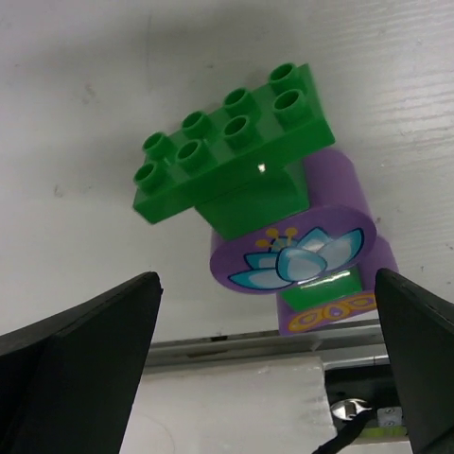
When carrying the top green brick at <264, 128> past obstacles, does the arm need less clearance than with the green block at <341, 284>?
=> No
Pulled directly away from the camera, would the green block at <341, 284> lead the way ahead of the top green brick at <264, 128>?
=> Yes
Suppose a person claims the top green brick at <264, 128> is closer to the lens than the green block at <341, 284>. Is that person wrong or right?
=> Right
In a pixel editor, which arrow, right or left, would you hold to drag a marker placed on the top green brick at <264, 128> over to the green block at <341, 284>?
=> Right
If an opening were sized for the top green brick at <264, 128> but the green block at <341, 284> needed to pass through, would it be too wide or too narrow?
=> Too wide
